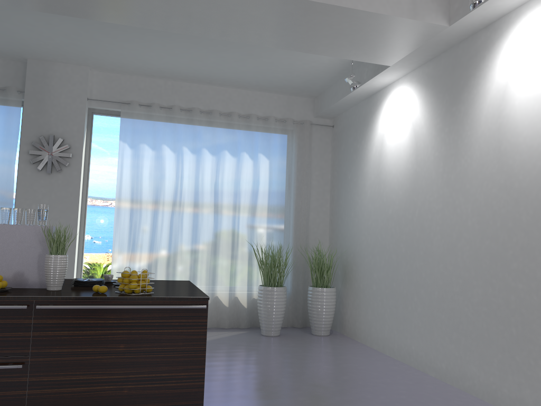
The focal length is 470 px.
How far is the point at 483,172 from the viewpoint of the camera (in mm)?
4050

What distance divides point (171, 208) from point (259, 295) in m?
1.70

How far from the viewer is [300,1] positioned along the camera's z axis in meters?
3.80

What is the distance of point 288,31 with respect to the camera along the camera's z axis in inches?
172

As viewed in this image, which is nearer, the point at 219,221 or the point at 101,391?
the point at 101,391

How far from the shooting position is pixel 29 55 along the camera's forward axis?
597 cm

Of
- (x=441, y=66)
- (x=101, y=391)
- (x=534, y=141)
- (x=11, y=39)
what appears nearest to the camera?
(x=101, y=391)

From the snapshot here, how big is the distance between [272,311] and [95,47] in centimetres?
396

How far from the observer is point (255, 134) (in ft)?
22.7

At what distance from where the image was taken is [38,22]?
5.05m

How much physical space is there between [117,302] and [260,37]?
2.83m

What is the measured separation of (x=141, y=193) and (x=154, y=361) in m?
3.73

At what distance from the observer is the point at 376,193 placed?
5.86 meters

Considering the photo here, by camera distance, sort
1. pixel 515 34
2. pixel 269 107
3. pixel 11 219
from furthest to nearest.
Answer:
1. pixel 269 107
2. pixel 11 219
3. pixel 515 34

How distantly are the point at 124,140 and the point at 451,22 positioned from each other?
14.3 ft

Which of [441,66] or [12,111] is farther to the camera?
[12,111]

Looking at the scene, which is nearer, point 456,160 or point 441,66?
point 456,160

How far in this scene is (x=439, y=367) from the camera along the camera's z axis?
4.48m

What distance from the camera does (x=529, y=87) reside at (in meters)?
3.62

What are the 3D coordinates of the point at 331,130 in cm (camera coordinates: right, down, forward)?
(96, -114, 737)

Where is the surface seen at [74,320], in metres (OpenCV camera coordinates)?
(-1.24, 0.74, 2.97)

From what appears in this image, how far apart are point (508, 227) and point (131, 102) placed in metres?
4.96

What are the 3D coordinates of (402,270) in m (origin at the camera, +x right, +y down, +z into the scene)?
(1.46, 0.74, 5.18)
